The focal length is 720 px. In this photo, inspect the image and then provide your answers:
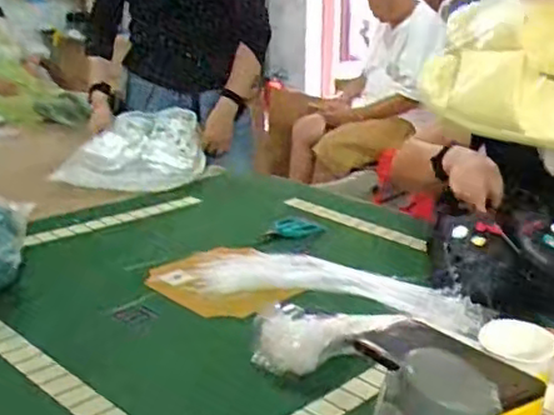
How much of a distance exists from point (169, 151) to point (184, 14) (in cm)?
36.1

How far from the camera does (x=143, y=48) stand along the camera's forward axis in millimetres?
1846

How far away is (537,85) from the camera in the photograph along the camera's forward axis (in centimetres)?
89.1

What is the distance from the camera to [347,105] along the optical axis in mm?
2950

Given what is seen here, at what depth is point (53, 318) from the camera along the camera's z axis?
1.254 meters

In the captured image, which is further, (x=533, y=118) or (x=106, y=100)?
(x=106, y=100)

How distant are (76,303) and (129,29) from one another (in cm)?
84.9

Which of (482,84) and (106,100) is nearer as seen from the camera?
(482,84)

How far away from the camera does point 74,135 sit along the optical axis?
247.0cm

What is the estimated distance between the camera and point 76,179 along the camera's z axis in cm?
158.4

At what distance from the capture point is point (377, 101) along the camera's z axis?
277.1cm

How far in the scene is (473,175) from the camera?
1148 millimetres

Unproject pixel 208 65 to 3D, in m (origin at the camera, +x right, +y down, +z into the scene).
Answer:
(-0.176, -0.364, 1.866)

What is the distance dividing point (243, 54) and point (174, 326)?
37.49 inches

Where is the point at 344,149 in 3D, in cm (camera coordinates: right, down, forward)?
(25.4, -21.9, 270.7)

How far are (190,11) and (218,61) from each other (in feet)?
0.458

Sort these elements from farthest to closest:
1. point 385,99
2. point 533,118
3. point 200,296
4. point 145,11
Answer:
point 385,99, point 145,11, point 200,296, point 533,118

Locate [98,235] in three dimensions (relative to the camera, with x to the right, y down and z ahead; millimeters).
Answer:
(-305, 48, 1250)

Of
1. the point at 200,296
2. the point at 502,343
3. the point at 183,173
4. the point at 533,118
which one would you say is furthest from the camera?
the point at 183,173

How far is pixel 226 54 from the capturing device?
1844 millimetres

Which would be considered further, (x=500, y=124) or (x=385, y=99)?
(x=385, y=99)

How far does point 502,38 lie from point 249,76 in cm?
96.6

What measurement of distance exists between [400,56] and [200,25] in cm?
102.7
